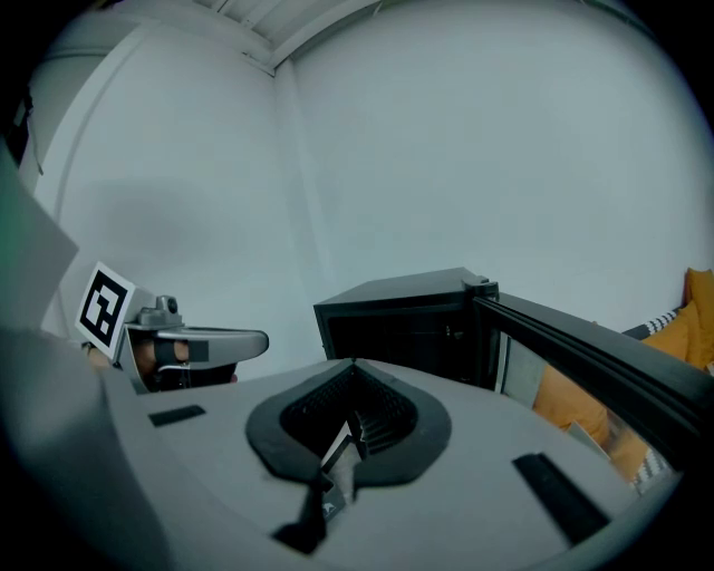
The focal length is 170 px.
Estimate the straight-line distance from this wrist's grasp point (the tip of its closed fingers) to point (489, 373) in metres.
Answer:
0.248

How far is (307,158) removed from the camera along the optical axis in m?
0.727

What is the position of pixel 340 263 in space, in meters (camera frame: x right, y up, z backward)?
(-0.074, 0.074, -0.749)

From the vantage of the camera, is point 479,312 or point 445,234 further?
point 445,234

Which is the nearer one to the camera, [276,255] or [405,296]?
[405,296]

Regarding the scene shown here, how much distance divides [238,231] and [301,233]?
0.284 meters

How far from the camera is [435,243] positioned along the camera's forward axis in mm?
570

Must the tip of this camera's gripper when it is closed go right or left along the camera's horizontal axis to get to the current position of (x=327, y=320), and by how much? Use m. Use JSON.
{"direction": "left", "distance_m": 0.065}

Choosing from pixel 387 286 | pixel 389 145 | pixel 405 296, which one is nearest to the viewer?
pixel 405 296

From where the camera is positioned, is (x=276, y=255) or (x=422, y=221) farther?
(x=276, y=255)

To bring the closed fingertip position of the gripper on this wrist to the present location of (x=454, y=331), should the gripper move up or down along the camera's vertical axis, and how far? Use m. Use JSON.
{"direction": "down", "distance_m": 0.055}

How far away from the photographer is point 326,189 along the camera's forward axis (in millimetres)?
718

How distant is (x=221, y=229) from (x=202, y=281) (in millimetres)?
206

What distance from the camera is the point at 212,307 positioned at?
0.459 metres

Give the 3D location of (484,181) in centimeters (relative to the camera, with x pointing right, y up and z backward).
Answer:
(43.9, 34.1, -44.8)

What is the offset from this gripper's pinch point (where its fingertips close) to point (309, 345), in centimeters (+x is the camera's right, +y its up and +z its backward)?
(-23.1, -27.3, -68.6)

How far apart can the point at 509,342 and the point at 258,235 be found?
2.722 feet

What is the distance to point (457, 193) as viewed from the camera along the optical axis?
501 millimetres

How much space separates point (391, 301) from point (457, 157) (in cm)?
58.3

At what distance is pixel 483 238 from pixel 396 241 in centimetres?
31.5

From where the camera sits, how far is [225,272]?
1.689ft

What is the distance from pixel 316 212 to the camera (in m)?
0.743

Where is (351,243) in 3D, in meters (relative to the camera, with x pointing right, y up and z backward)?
(-0.022, 0.156, -0.711)

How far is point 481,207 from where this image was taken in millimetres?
475

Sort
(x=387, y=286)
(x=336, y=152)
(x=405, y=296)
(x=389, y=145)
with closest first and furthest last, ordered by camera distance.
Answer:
(x=405, y=296) → (x=387, y=286) → (x=389, y=145) → (x=336, y=152)

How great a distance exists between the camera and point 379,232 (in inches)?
25.65

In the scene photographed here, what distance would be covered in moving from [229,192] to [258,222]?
6.91 inches
